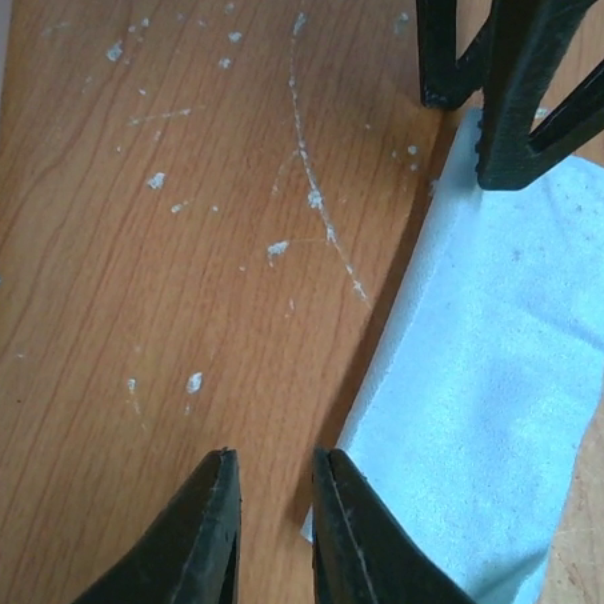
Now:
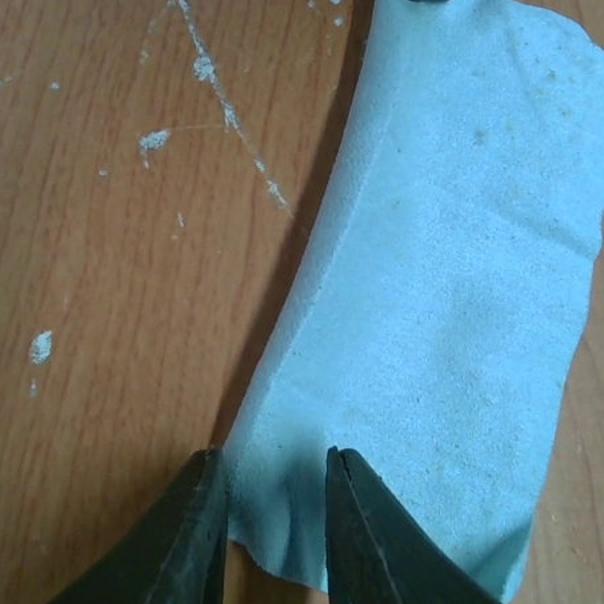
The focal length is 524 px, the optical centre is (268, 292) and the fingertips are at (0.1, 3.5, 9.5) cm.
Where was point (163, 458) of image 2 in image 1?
[267, 468]
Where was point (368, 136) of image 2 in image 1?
[430, 257]
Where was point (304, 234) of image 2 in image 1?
[380, 322]
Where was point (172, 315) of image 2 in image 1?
[281, 369]
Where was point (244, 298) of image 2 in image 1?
[331, 362]
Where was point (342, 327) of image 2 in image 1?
[406, 391]
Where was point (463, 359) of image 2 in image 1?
[496, 420]
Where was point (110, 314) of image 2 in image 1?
[240, 364]
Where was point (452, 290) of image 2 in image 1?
[490, 368]
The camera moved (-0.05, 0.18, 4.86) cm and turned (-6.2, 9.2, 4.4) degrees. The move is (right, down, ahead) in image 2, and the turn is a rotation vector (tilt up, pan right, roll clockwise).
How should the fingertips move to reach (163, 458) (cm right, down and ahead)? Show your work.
In image 1: (267, 468)
Lens distortion: small
Without the rotation = (267, 468) rotated by (6.2, -9.2, -4.4) degrees = (195, 411)
Disparity in y = 411 - 458 = -47 px
Pixels from centre = 411 - 292 = 119 px
Depth = (focal length * move down - pixels from centre * move ahead) / disparity = (524 * 0.18 - 119 * 4.86) / (-47) = (94.32 - 578.34) / (-47) = -484.02 / (-47) = 10.3 cm
Right of the camera = (x - centre x) * depth / focal length = (163 - 268) * 10.3 / 524 = -2.1 cm
Down from the camera = (y - centre y) * depth / focal length = (458 - 292) * 10.3 / 524 = 3.3 cm
Offset = (right, down, depth) - fingertips = (-2.1, 3.3, 10.3) - (0.1, 3.5, 9.5) = (-2.2, -0.2, 0.8) cm
Between the fingers? maybe
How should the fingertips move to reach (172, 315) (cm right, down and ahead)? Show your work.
In image 1: (281, 369)
Lens distortion: small
Without the rotation = (281, 369) rotated by (6.2, -9.2, -4.4) degrees = (200, 314)
Disparity in x = 200 - 172 = 28 px
Pixels from centre = 200 - 268 = -68 px
Depth = (focal length * move right - pixels from centre * move ahead) / disparity = (524 * (-0.05) - (-68) * 4.86) / 28 = (-26.2 - (-330.48)) / 28 = 304.28 / 28 = 10.9 cm
Right of the camera = (x - centre x) * depth / focal length = (172 - 268) * 10.9 / 524 = -2.0 cm
Down from the camera = (y - centre y) * depth / focal length = (315 - 292) * 10.9 / 524 = 0.5 cm
Offset = (right, down, depth) - fingertips = (-2.0, 0.5, 10.9) - (0.1, 3.5, 9.5) = (-2.1, -3.0, 1.4) cm
Between the fingers? no
